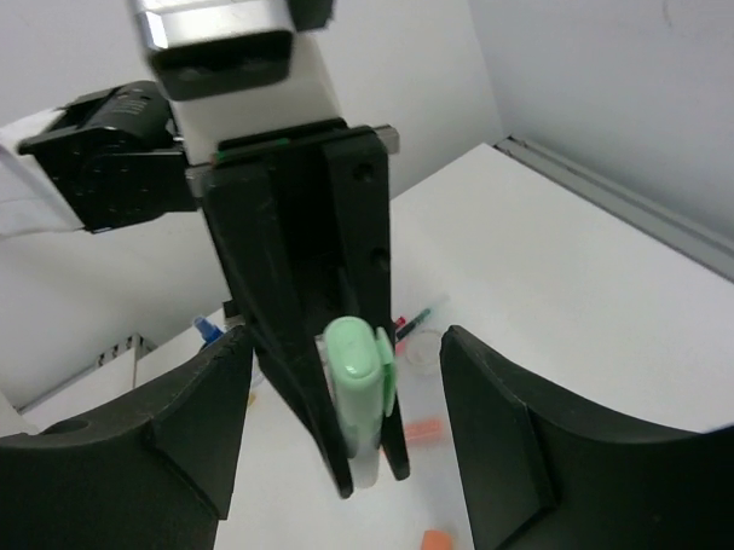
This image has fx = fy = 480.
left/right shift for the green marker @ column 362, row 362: right 0.4 cm
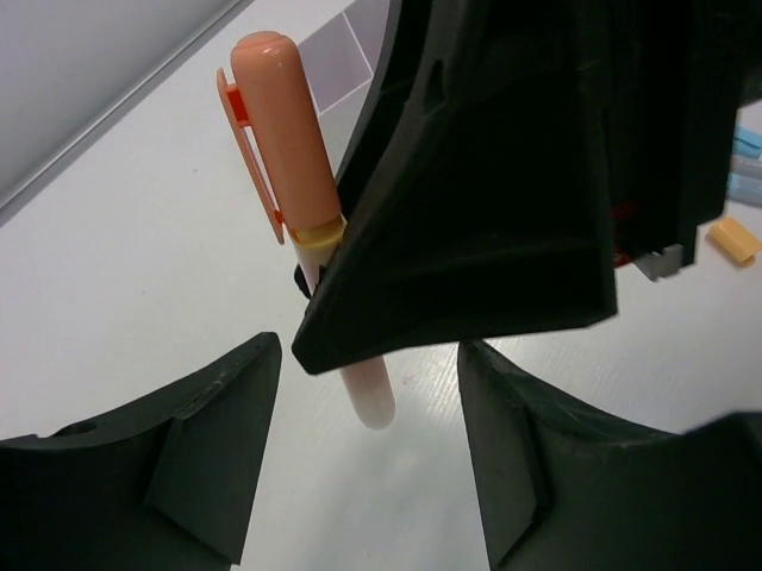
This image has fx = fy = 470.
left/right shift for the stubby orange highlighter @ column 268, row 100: left 1.7 cm
